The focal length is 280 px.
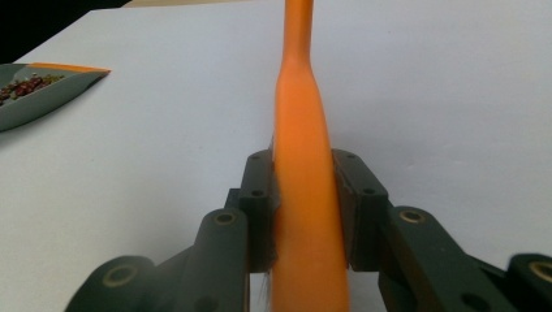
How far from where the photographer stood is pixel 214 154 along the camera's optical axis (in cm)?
21.3

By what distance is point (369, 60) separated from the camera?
0.803ft

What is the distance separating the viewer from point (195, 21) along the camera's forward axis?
15.41 inches

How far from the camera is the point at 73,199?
215 millimetres

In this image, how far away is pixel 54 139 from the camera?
0.912 ft

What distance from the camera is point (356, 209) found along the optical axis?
0.247 ft

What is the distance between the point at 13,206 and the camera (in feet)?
0.746

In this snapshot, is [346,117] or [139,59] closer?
[346,117]

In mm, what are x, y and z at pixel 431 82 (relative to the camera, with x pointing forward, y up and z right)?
(210, 55, 117)

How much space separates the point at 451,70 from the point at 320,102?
14.3cm

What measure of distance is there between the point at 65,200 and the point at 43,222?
2.0 cm

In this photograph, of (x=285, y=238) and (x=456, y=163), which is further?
(x=456, y=163)

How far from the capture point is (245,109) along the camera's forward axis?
0.238 metres

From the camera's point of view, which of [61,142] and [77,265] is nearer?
[77,265]

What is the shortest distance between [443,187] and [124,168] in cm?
22.5

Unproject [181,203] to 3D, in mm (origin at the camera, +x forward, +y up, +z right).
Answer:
(189, -32, -63)

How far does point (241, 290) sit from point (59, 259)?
0.195 metres

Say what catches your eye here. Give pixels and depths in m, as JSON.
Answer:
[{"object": "dustpan", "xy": [44, 91], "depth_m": 0.303}]
